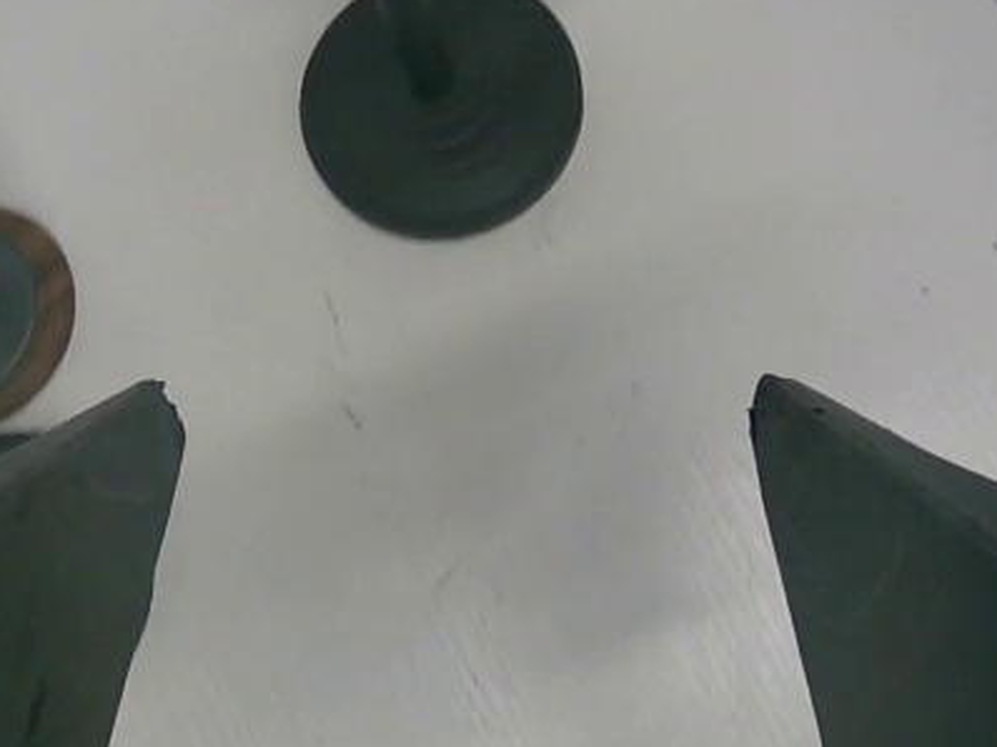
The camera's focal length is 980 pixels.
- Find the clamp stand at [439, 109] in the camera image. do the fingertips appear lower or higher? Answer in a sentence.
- In the camera image, the fingertips appear lower than the clamp stand at [439, 109].
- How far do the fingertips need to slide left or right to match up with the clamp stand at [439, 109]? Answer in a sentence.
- Lining my fingers up with the clamp stand at [439, 109] takes a sideways move of 0.5 inches to the left.
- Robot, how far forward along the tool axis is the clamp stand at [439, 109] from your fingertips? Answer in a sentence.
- In the gripper's forward direction, the gap from the tips to the clamp stand at [439, 109] measures 8.1 inches.
